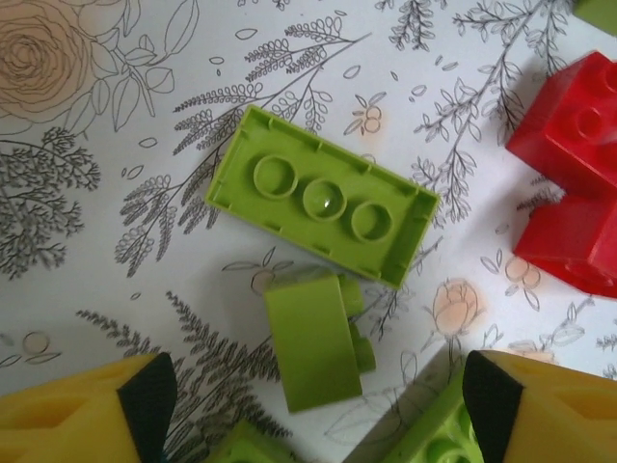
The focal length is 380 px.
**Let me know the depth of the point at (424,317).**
5 in

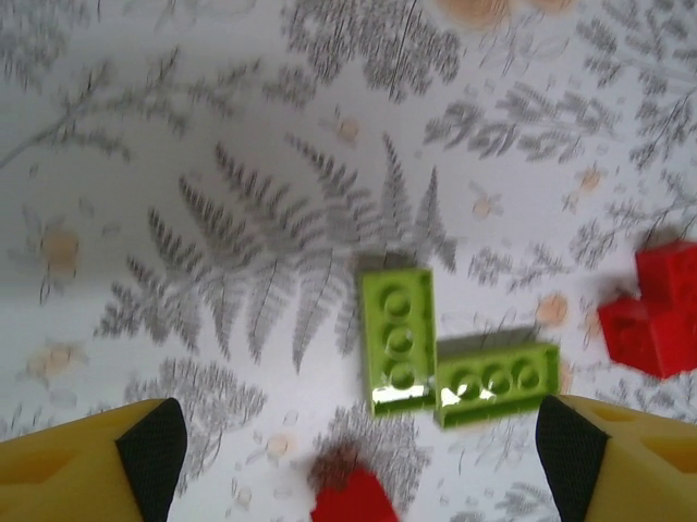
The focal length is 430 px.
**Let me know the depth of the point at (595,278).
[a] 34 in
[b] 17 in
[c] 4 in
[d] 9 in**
d

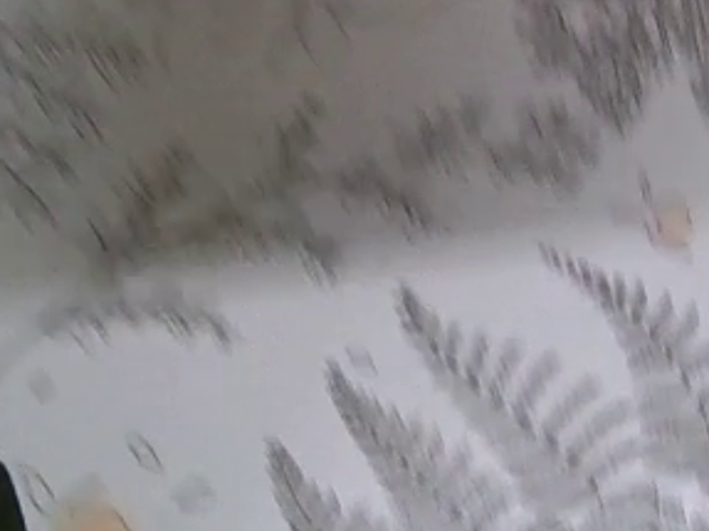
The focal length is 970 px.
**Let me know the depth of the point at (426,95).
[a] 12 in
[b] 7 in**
b

